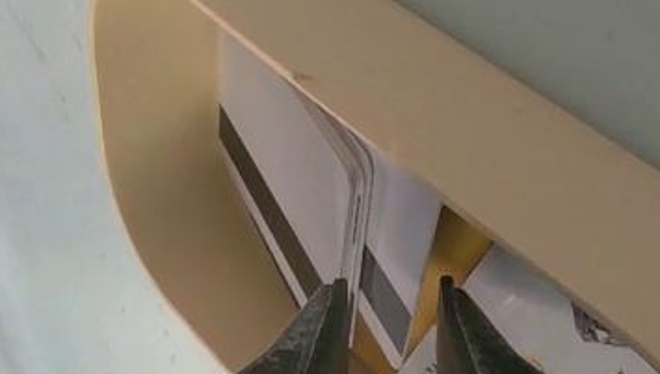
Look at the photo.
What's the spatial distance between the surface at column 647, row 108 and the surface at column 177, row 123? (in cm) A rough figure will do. Looks like 14cm.
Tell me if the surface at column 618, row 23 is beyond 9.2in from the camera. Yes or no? no
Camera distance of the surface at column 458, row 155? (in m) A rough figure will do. About 0.12m.
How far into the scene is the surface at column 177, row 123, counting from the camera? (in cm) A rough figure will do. Roughly 23cm.
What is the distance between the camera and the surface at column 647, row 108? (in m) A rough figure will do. Maybe 0.14m.
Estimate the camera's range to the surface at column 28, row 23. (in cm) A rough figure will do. About 37cm from the camera.
